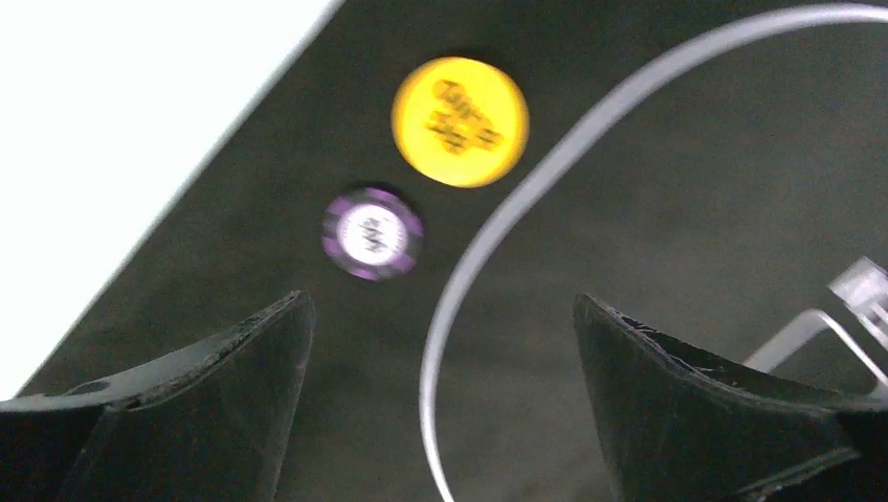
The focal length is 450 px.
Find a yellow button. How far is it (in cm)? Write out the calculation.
Pixel: (461, 107)
Edges: (395, 100), (525, 143)
Size in pixels = sqrt((525 - 395)**2 + (143 - 100)**2) = 137 px
Physical size ~ 5.7 cm
Depth = focal length * physical size / size in pixels = 450 * 5.7 / 137 = 18.7 cm
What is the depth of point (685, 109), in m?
0.192
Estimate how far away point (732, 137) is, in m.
0.196
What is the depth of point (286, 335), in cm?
12.5
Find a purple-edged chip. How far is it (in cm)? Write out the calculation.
Pixel: (371, 224)
Edges: (324, 218), (419, 249)
Size in pixels = sqrt((419 - 324)**2 + (249 - 218)**2) = 100 px
Physical size ~ 4.3 cm
Depth = focal length * physical size / size in pixels = 450 * 4.3 / 100 = 19.4 cm
